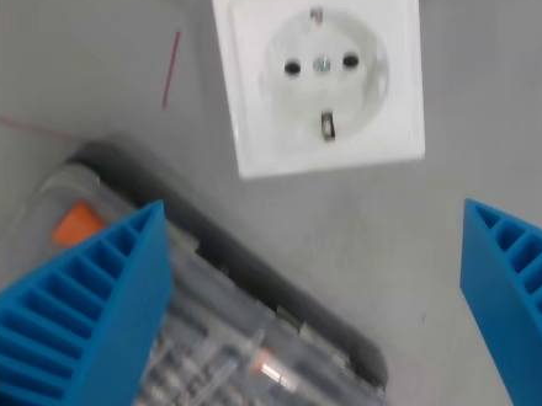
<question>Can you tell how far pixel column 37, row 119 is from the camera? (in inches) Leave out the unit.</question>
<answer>11.3</answer>
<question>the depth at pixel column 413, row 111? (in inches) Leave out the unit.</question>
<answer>9.1</answer>
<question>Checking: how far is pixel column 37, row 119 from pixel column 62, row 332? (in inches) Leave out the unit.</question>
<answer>7.5</answer>
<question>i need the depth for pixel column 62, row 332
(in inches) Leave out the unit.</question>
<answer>4.3</answer>
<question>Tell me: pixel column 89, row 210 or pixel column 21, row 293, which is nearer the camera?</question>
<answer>pixel column 21, row 293</answer>
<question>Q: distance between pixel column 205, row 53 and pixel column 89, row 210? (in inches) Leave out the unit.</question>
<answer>2.8</answer>
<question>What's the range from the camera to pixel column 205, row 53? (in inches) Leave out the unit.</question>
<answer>10.8</answer>
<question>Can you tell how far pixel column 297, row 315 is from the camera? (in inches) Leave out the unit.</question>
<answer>12.4</answer>
